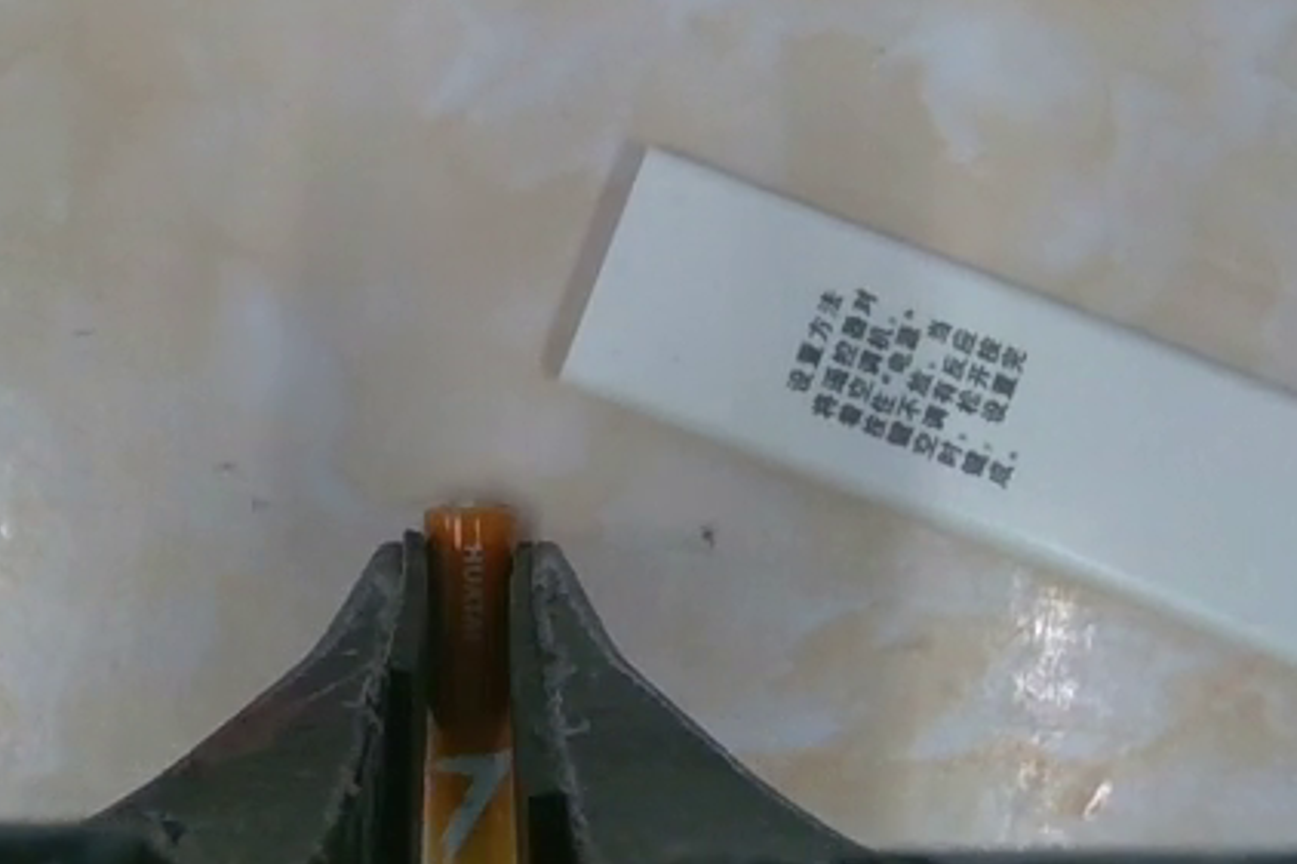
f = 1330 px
Input: I need the width of the small printed label located at (914, 379).
Output: Probably around 1.5 centimetres.
Input: So how far away from us is the small printed label located at (914, 379) in this picture?
Output: About 15.1 centimetres.
Input: Between the small printed label located at (914, 379) and the brownish-orange battery located at (468, 530), how far is it?
Output: Close to 5.3 centimetres.
Input: real length of the small printed label located at (914, 379)?
Output: Probably 2.5 centimetres.
Input: depth of the brownish-orange battery located at (468, 530)
Output: 15.0 centimetres.
